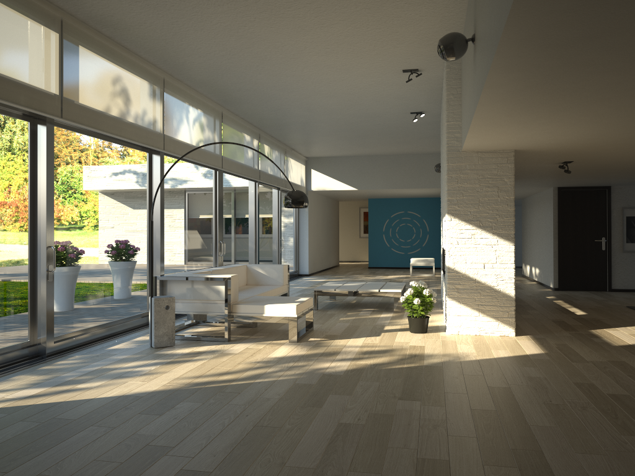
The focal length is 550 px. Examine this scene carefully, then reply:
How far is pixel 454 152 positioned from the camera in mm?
5866

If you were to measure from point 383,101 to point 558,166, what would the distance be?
8.62ft

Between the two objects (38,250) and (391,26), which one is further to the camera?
(391,26)

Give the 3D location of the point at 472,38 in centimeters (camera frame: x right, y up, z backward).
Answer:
(111, 138, -396)

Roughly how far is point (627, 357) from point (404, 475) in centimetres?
324

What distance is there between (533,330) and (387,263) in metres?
11.0

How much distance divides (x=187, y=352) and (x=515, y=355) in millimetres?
2925

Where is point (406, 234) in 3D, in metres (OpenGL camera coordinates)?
(2.75, -0.11, -16.98)

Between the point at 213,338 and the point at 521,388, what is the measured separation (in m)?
2.98

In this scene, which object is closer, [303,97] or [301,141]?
[303,97]

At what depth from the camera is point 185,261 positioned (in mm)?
7368

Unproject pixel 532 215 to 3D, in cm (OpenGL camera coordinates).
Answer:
(489, 35, -1252)

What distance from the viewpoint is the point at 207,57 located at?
613 centimetres

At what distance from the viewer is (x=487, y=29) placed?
308cm

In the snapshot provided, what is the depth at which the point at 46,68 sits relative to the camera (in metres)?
4.63

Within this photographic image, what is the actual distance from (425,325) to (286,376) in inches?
88.7

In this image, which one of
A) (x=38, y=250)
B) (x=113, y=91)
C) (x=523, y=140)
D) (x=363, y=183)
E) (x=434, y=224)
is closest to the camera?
(x=38, y=250)

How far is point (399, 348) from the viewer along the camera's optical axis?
5.14 m

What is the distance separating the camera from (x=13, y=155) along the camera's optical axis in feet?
15.1

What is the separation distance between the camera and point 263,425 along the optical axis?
10.1 ft

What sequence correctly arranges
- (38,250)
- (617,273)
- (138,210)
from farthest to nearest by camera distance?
(617,273) → (138,210) → (38,250)

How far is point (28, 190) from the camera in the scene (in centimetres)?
477

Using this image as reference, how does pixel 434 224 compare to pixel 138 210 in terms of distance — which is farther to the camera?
pixel 434 224
